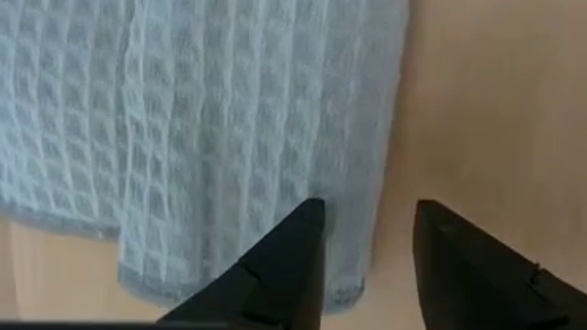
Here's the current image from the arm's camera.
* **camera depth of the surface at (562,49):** 4.3 inches.
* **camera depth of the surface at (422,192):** 5.0 inches.
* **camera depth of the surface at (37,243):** 6.9 inches.
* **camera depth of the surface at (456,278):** 3.0 inches.
